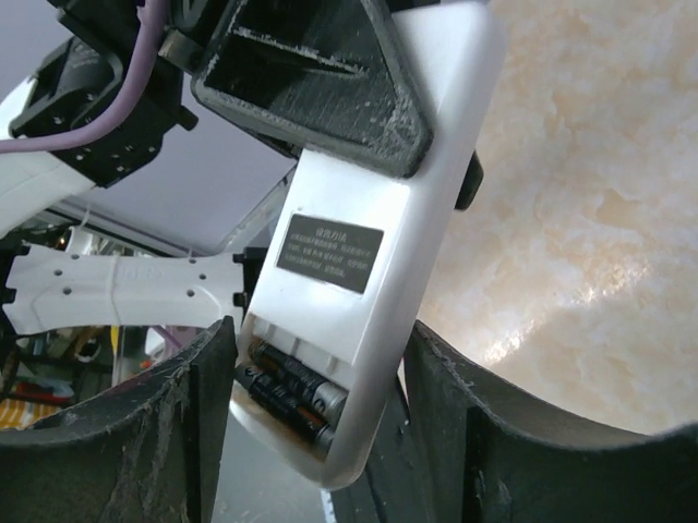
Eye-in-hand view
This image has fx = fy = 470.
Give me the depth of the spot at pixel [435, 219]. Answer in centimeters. 11.7 centimeters
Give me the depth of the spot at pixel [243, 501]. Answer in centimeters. 56.0 centimeters
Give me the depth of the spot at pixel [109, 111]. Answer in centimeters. 22.6 centimeters
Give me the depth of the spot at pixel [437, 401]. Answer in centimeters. 10.5 centimeters
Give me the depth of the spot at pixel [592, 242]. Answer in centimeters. 38.4 centimeters
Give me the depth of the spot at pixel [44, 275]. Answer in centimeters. 38.4 centimeters
